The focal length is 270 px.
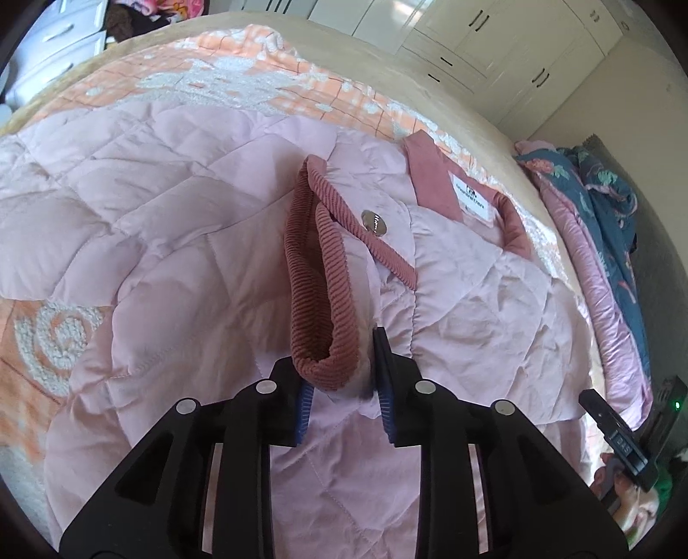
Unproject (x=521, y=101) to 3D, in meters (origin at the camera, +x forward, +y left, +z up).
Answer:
(1.656, -1.660, 1.611)

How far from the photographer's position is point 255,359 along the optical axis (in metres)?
0.11

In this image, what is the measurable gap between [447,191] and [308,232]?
18.2 cm

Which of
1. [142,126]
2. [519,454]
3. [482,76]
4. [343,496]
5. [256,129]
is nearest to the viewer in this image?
[519,454]

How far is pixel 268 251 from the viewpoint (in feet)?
0.44

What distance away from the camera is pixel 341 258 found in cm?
10.5

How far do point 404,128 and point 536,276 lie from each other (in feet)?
0.95

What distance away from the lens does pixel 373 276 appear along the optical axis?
0.12 metres

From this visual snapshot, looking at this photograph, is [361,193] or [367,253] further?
[361,193]

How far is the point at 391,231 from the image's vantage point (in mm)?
141

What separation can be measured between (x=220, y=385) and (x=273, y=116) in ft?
0.69

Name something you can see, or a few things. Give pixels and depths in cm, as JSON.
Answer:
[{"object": "round metal snap", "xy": [374, 222], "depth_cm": 13.3}, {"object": "ribbed rust-coloured cuff", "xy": [320, 310], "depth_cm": 10.3}, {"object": "pink quilted jacket", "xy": [180, 224], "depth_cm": 11.2}, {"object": "collar", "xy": [434, 181], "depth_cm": 24.7}]

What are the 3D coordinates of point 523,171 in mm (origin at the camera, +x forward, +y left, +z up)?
(903, -789, 449)

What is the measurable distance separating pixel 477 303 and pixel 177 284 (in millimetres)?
178

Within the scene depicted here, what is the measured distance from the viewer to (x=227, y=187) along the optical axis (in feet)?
0.45

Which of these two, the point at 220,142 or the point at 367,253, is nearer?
the point at 367,253

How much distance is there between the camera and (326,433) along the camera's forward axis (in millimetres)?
107

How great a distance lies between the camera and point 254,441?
0.06m
